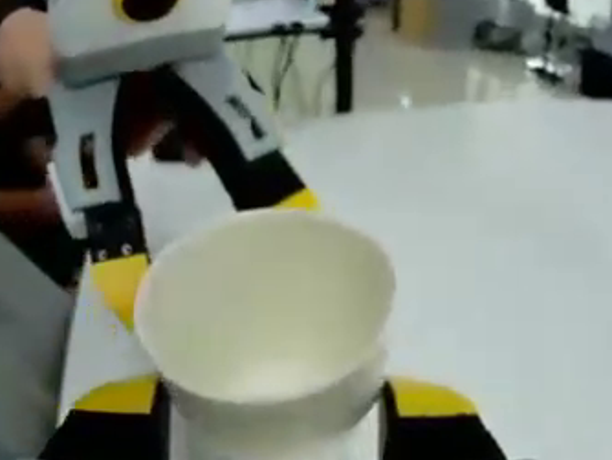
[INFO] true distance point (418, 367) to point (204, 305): 7.1 in
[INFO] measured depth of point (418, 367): 9.9 in
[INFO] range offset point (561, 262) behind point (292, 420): 9.5 in
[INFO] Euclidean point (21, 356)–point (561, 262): 18.9 in
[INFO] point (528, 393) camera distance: 8.8 in
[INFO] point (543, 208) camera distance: 15.8 in
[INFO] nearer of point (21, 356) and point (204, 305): point (204, 305)
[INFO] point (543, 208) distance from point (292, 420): 16.9 in
